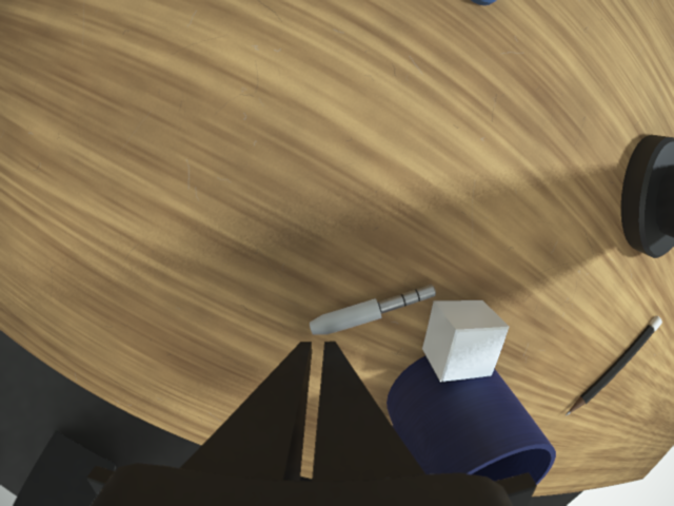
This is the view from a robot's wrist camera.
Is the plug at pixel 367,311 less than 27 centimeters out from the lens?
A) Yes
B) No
A) Yes
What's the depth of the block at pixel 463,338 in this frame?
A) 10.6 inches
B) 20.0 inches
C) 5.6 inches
C) 5.6 inches
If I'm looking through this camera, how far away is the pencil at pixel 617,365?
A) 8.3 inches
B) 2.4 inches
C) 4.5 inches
A) 8.3 inches
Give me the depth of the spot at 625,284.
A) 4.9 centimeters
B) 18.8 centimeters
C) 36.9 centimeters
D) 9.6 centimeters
B) 18.8 centimeters
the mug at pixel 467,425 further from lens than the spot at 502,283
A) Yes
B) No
B) No
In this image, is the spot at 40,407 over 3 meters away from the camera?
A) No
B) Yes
A) No
